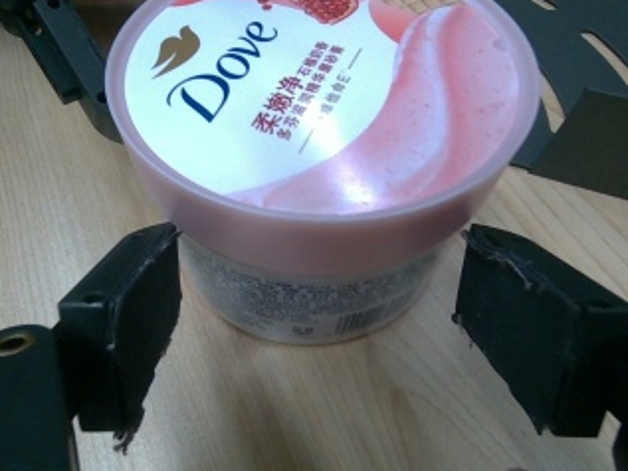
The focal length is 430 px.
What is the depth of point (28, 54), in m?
0.215
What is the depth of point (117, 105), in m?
0.092
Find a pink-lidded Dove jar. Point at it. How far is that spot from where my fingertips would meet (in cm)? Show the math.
Where the fingertips would meet: pixel (310, 258), depth: about 11.2 cm
Pink-lidded Dove jar: pixel (325, 113), depth: about 8.9 cm
Forward = object depth - fingertip depth = 8.9 - 11.2 = -2.3 cm
Right of the fingertips: about 0.1 cm
Down from the fingertips: about -3.1 cm
Distance = sqrt(forward^2 + right^2 + down^2) = sqrt((-2.3)^2 + 0.1^2 + (-3.1)^2) = 3.9 cm
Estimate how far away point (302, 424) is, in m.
0.121
